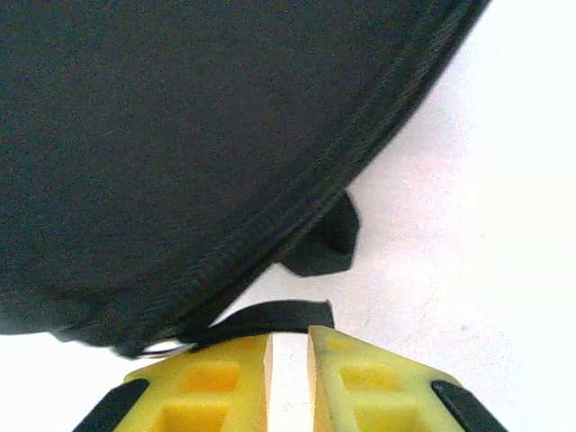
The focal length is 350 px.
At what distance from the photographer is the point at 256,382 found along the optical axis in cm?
6.4

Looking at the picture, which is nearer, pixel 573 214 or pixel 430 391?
pixel 430 391

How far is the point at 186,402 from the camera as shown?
0.058m

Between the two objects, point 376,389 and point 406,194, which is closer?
point 376,389

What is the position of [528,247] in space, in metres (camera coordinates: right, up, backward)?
(0.105, -0.013, -0.151)

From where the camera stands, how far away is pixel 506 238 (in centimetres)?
15.2

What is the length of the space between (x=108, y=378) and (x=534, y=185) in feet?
0.719

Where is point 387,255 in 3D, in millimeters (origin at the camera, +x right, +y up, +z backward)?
(46, -18, -159)

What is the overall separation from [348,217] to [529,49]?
0.108m

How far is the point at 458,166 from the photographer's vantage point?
15.6cm

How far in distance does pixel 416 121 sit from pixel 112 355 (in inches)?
7.27

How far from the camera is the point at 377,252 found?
0.160m

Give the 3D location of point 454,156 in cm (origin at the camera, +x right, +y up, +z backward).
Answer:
(7.5, 2.7, -15.7)

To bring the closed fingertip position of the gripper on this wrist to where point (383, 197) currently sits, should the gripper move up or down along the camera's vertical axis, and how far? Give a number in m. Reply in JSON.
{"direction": "up", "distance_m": 0.042}

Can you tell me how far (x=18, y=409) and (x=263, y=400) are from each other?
0.632ft

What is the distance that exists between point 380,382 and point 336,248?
0.088 metres

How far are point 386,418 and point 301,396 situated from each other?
114mm

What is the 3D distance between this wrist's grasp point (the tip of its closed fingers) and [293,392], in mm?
84

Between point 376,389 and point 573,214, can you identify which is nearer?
point 376,389

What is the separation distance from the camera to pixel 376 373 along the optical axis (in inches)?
2.80

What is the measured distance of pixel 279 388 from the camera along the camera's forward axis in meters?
0.164

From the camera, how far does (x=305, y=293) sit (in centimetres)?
16.3

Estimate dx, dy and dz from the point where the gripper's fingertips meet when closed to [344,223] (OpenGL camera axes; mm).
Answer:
(24, 30, -63)

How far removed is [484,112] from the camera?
15.5 cm

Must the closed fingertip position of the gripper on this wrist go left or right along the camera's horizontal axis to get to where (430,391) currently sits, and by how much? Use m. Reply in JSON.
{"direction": "right", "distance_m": 0.024}
